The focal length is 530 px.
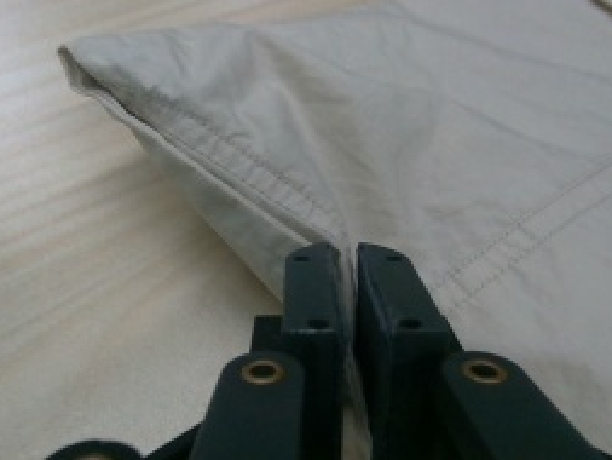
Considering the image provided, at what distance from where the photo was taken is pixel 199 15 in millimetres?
200

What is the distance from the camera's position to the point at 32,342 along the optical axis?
4.80 inches

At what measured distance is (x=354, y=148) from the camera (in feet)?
0.529

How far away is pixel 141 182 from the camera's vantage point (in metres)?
0.151

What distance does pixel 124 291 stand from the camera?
0.132 m

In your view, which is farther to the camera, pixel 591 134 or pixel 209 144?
pixel 591 134

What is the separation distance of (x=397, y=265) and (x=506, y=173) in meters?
0.088

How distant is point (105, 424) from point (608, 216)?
15.3 cm

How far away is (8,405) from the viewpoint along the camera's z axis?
11.3 centimetres

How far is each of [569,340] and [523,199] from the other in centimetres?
5.2

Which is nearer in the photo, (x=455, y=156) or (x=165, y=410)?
(x=165, y=410)

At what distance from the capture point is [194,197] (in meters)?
0.133

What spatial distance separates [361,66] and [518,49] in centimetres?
6.8

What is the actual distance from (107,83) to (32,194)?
0.038 meters

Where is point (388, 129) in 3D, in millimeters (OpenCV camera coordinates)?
(26, -31, 167)

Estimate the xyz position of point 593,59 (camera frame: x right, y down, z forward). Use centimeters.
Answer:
(11.3, -6.7, 20.9)

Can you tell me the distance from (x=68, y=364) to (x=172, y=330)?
0.025 metres

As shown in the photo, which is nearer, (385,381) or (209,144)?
(385,381)

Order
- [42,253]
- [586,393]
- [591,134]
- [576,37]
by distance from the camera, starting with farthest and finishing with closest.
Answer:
1. [576,37]
2. [591,134]
3. [42,253]
4. [586,393]

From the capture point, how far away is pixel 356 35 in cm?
19.4

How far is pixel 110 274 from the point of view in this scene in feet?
0.440

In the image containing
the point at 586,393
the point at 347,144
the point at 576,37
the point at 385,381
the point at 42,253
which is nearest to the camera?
the point at 385,381

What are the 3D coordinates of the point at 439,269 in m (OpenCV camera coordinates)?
(0.034, 0.010, 0.134)
